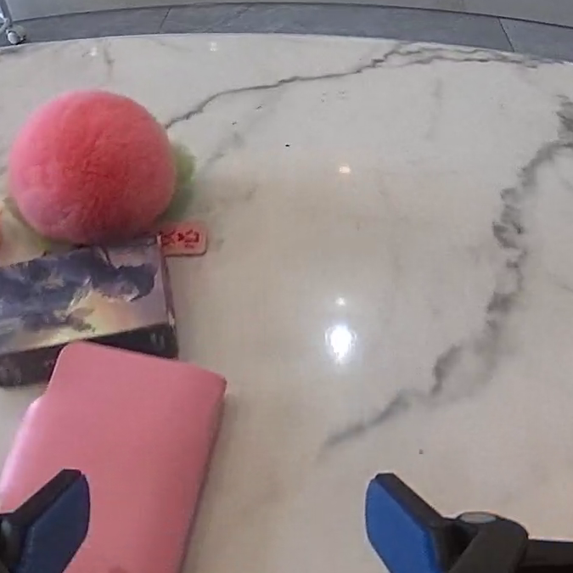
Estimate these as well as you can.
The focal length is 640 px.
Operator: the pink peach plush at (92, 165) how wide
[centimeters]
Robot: 8.1 centimeters.
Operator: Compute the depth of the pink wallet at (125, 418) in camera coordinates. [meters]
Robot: 0.243 meters.
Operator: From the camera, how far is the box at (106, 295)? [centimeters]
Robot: 27.8 centimeters.
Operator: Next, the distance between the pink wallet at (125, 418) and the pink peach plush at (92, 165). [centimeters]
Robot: 11.6 centimeters.
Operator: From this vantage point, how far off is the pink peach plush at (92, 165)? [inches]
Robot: 10.9 inches.
